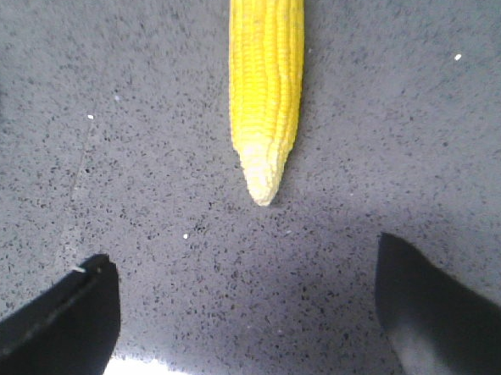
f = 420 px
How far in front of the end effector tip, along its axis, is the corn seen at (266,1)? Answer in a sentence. Counting only the direction the gripper points, the corn seen at (266,1) is ahead of the jaw tips by 184mm.
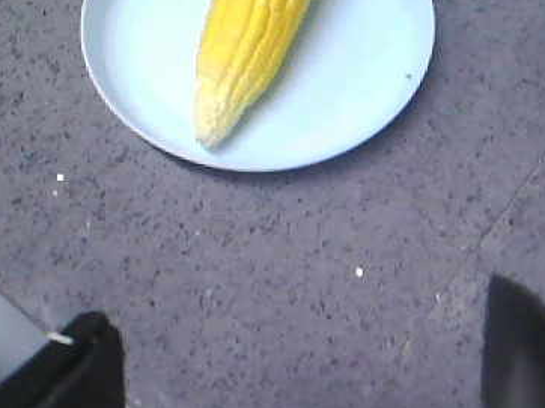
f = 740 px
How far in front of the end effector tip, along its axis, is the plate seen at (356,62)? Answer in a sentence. Counting only the direction the gripper points, the plate seen at (356,62) is ahead of the jaw tips by 291mm.
